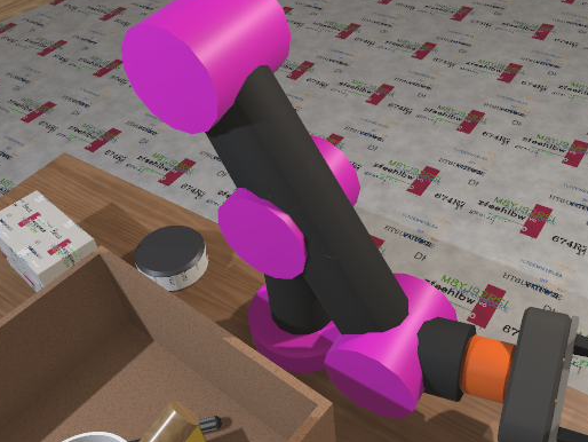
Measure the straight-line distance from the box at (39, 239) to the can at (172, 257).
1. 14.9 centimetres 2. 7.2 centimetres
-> 1. 14.9 centimetres
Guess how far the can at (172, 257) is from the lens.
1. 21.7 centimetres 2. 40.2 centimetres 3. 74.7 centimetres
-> 3. 74.7 centimetres
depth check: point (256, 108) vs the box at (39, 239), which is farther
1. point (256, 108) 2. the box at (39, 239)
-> 2. the box at (39, 239)
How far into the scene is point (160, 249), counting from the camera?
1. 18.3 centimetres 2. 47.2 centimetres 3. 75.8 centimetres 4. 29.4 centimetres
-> 3. 75.8 centimetres
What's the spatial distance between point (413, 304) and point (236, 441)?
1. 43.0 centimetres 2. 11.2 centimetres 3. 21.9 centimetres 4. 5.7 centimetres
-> 3. 21.9 centimetres
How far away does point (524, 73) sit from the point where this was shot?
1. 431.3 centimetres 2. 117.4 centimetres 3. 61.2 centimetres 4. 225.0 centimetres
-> 4. 225.0 centimetres
